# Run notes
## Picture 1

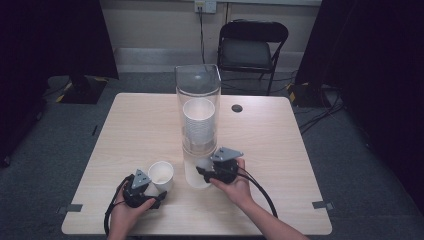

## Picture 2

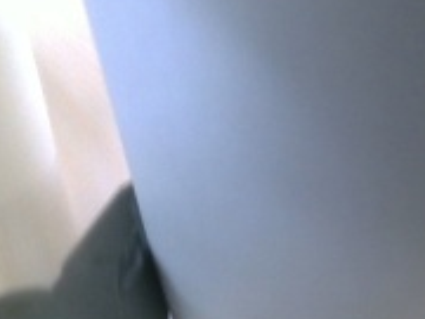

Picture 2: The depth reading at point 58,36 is 28 cm.
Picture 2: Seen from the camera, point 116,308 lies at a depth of 7 cm.
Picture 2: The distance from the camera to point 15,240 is 19 cm.
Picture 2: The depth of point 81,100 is 25 cm.
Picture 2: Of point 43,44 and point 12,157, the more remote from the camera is point 43,44.
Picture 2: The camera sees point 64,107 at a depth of 24 cm.
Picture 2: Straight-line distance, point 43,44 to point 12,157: 11 cm.
